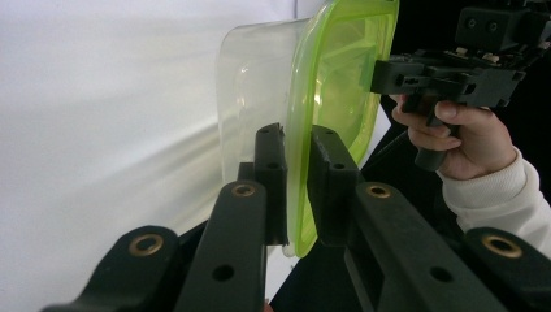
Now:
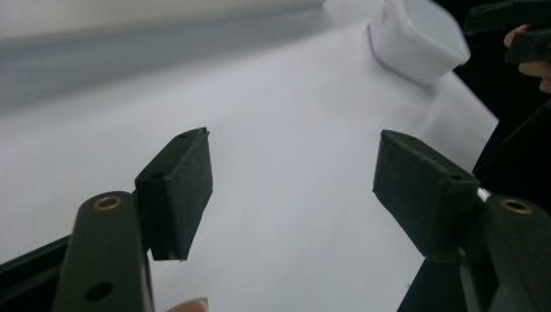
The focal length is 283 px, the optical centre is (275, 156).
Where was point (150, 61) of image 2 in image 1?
out of view
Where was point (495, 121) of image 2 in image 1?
[389, 123]
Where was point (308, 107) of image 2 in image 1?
[211, 52]
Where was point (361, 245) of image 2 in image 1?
hidden
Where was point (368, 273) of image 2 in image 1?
hidden
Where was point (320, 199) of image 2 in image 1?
[205, 160]
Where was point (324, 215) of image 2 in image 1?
[207, 179]
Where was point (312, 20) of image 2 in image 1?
out of view
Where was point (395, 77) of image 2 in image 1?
hidden
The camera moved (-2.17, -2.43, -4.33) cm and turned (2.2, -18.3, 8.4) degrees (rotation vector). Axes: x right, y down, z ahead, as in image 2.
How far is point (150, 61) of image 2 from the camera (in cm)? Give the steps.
Match in image 1: out of view, so can't triangulate
Estimated depth ~ 22.9 cm
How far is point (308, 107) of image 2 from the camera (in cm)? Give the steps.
Match in image 1: (211, 52)
Lens distortion: small
Without the rotation = (211, 52) rotated by (-2.2, 18.3, -8.4) degrees = (289, 70)
Disparity in y = 70 - 107 = -37 px
Pixels from centre = 70 - 156 = -86 px
Depth = (focal length * move down - pixels from centre * move ahead) / disparity = (283 * (-2.43) - (-86) * (-4.33)) / (-37) = (-687.69 - 372.38) / (-37) = -1060.07 / (-37) = 28.7 cm
